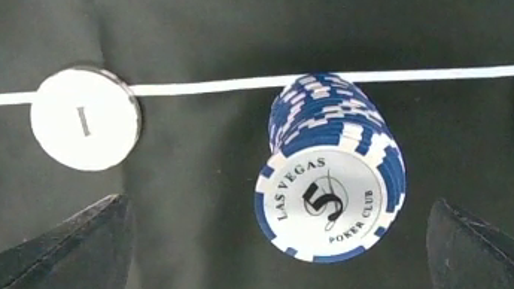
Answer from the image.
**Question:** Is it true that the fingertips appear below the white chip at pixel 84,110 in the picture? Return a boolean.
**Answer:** True.

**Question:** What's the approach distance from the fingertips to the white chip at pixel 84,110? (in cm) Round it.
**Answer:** 7 centimeters ahead.

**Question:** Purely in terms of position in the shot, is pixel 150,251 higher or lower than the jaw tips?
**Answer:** Pixel 150,251 is lower in the shot.

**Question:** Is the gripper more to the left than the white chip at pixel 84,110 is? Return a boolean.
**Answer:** False

